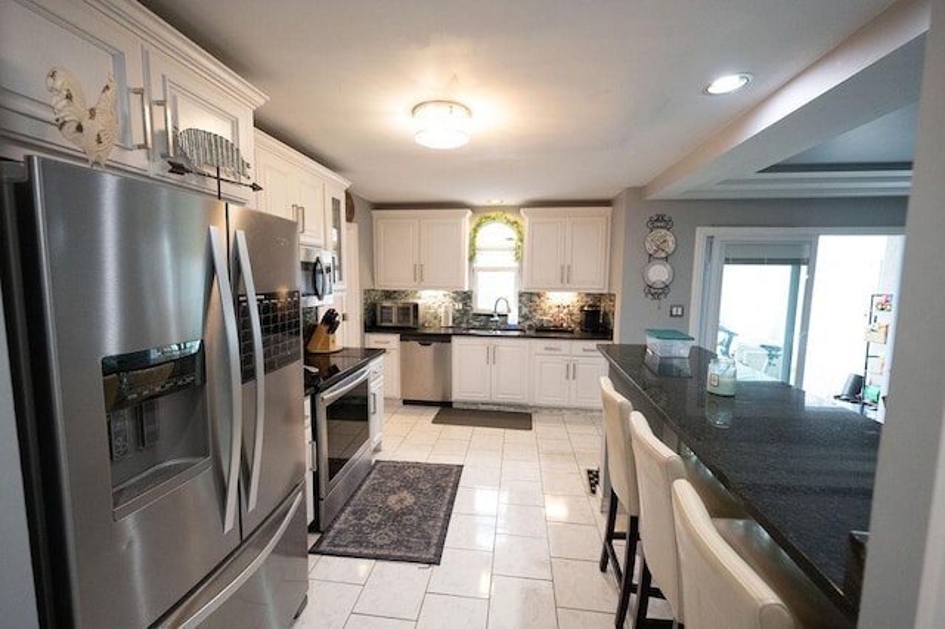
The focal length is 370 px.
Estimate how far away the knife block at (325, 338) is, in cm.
296.7
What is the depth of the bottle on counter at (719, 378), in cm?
172.3
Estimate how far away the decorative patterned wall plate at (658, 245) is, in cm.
379.3
